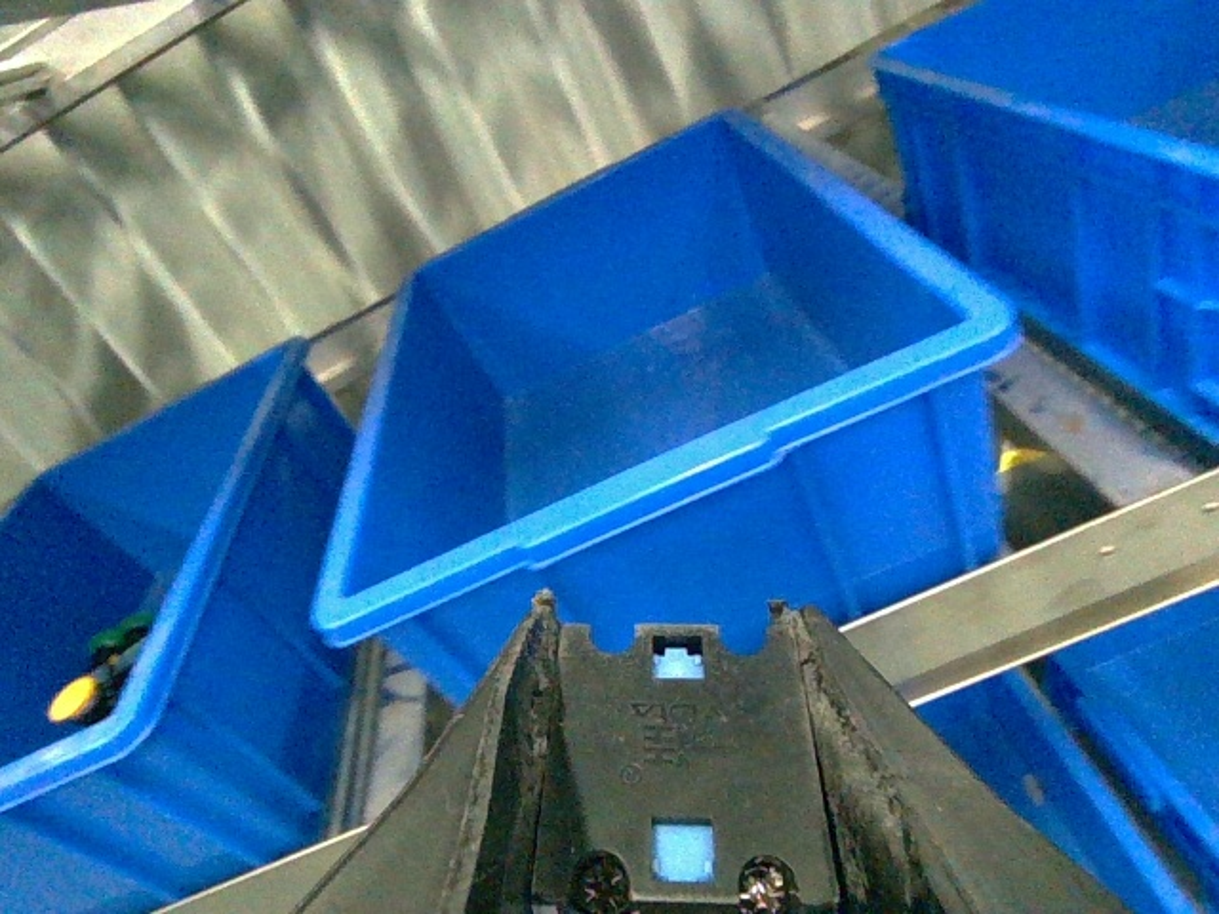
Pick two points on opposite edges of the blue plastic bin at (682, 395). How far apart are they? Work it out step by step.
Actual span ≈ 35.6 cm
Edges: (339, 507), (1000, 299)
Span in pixels = √((1000 − 339)² + (507 − 299)²) = 693 px
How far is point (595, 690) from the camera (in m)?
0.09
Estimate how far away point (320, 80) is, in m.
1.40
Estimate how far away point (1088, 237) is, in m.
0.43
